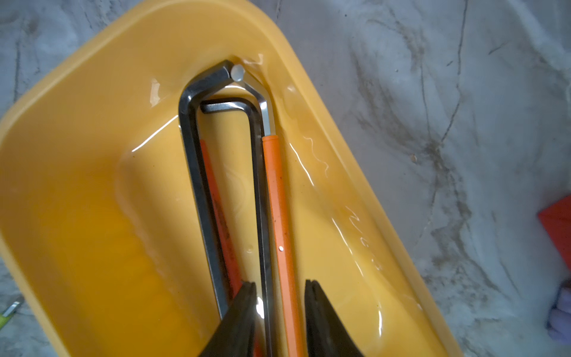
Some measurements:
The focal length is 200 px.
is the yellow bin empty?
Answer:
No, there are several hex keys in it.
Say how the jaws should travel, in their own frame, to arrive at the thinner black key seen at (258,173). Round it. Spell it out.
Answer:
two centimetres left / three centimetres up / six centimetres forward
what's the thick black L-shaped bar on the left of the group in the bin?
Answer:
It's a large hex (Allen) key.
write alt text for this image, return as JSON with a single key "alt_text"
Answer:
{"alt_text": "Black and orange-sleeved hex keys lying in a yellow plastic bin on a marbled surface, with dark gripper fingertips at the bottom edge"}
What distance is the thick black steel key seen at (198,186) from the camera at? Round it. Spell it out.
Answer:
thirteen centimetres
